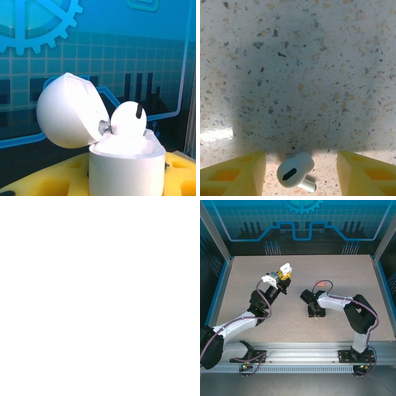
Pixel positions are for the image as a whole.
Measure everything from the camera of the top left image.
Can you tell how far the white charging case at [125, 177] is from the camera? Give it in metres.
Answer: 0.063 m
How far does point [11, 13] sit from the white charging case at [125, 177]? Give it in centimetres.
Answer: 50.0 cm
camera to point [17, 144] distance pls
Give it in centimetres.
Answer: 55.6 cm
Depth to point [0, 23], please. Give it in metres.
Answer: 0.482 m
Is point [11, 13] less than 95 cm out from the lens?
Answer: yes
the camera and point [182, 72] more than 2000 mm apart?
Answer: no
